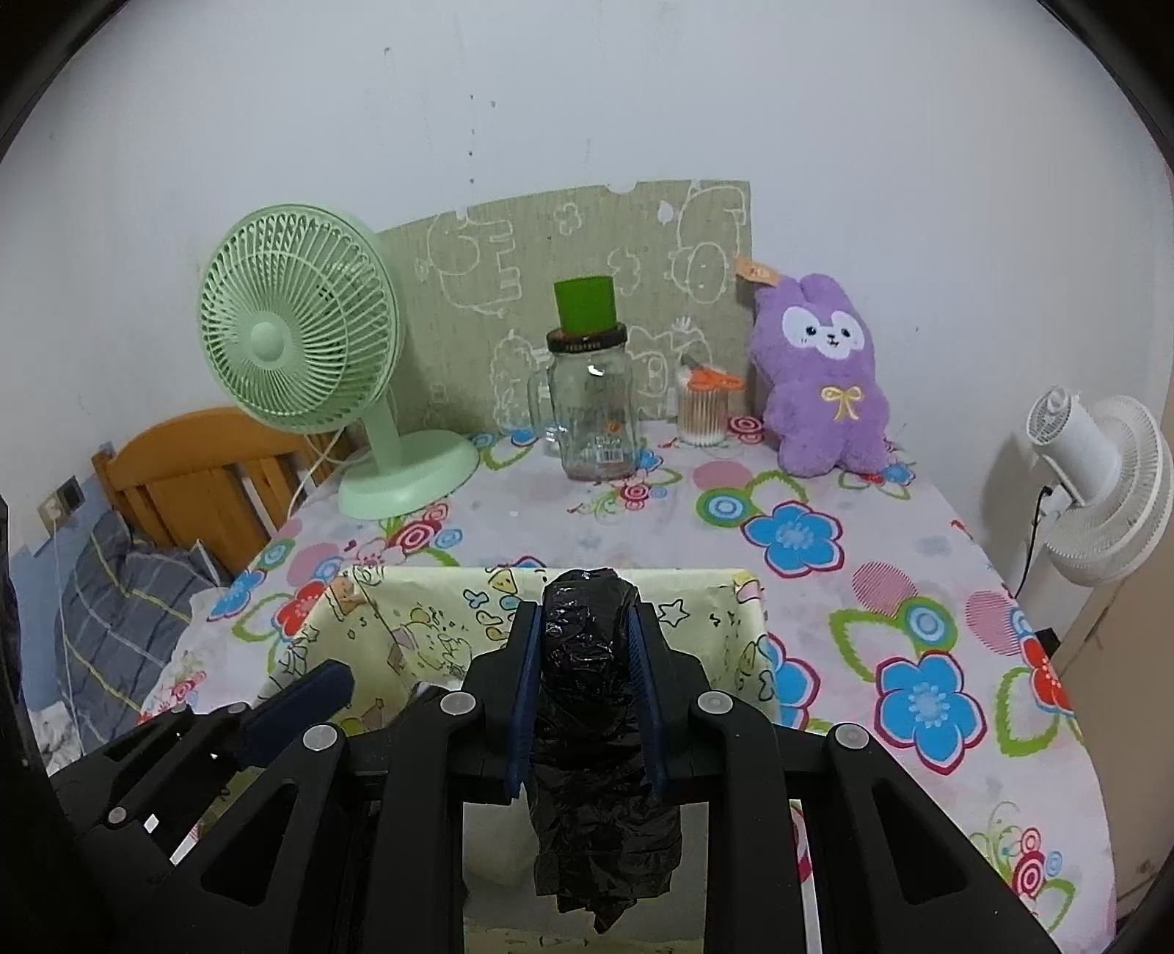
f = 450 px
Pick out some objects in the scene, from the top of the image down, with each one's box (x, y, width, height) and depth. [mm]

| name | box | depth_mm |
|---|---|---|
| green fan | [200, 205, 278, 315] | 283 |
| purple plush toy | [751, 274, 138, 203] | 366 |
| glass mason jar | [528, 323, 110, 158] | 389 |
| cotton swab container | [677, 364, 63, 83] | 436 |

